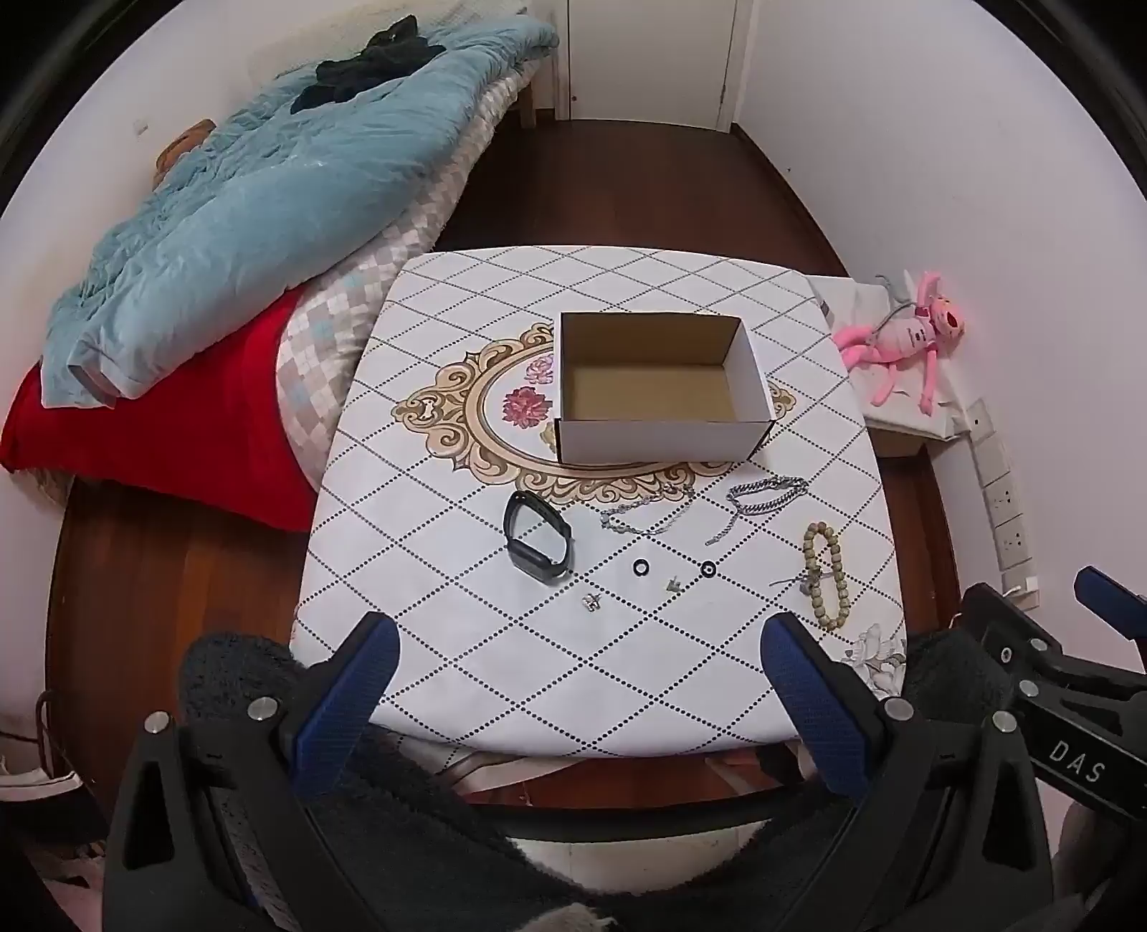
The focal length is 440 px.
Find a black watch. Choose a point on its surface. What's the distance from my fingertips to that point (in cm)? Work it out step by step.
Where the fingertips would meet: pixel (576, 601), depth ≈ 13.1 cm
Black watch: pixel (531, 561), depth ≈ 33.1 cm
Forward = object depth - fingertip depth = 33.1 - 13.1 = 20.0 cm
Right of the fingertips ≈ -3.5 cm
Down from the fingertips ≈ 2.2 cm
Straight-line distance = sqrt(forward^2 + right^2 + down^2) = sqrt(20.0^2 + (-3.5)^2 + 2.2^2) = 20.4 cm
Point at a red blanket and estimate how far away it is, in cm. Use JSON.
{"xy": [205, 438], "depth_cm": 44.5}
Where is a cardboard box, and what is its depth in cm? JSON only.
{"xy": [643, 386], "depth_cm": 41.2}
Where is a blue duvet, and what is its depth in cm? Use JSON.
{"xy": [280, 192], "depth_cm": 36.2}
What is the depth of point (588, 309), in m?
0.460
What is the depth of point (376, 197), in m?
0.453
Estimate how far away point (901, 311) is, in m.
0.717
